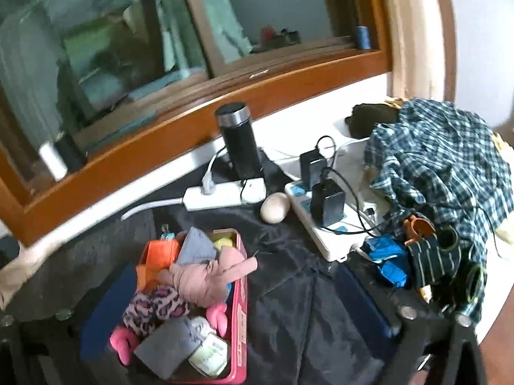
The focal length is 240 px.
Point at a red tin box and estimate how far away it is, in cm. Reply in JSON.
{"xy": [241, 320], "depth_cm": 28.7}
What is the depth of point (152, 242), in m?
0.397
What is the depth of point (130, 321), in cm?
27.2
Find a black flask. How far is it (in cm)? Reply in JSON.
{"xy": [240, 141], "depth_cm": 46.6}
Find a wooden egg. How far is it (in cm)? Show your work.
Pixel: (274, 208)
Edge pixels: (267, 223), (282, 193)
Size in pixels = sqrt((282 - 267)^2 + (223 - 193)^2) = 34 px
Real size: about 6.4 cm
Distance = focal length * real size / size in pixels = 240 * 6.4 / 34 = 45.2 cm
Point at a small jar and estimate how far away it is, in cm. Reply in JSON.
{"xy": [209, 353], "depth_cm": 24.3}
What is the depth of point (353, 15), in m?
0.700
